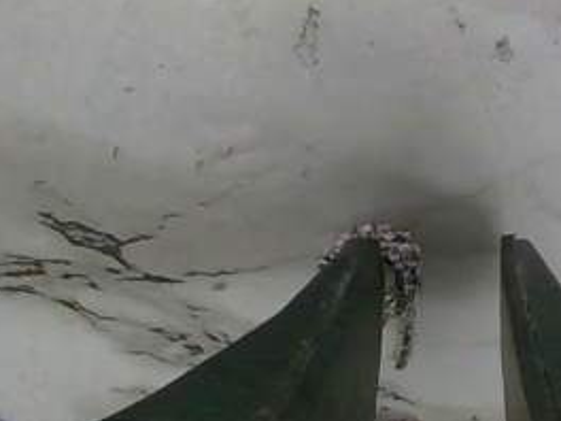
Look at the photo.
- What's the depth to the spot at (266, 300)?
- 16.6 centimetres.
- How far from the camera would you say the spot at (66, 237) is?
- Around 16.4 centimetres.
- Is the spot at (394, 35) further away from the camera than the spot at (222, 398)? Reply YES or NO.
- YES.
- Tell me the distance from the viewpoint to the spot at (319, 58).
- Around 14.2 centimetres.
